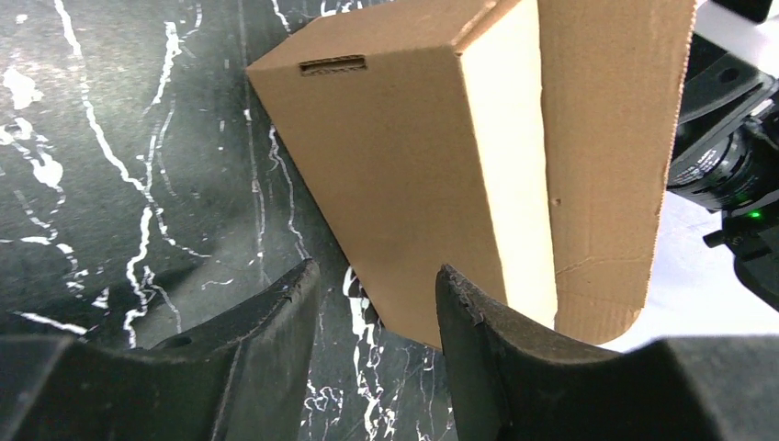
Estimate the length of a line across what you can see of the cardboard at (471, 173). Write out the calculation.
True size ≈ 15.6 cm
Edges: (301, 173), (665, 173)
Size in pixels = 665 − 301 = 364 px
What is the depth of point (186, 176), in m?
0.14
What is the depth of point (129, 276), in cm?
13.1
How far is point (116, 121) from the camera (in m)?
0.12
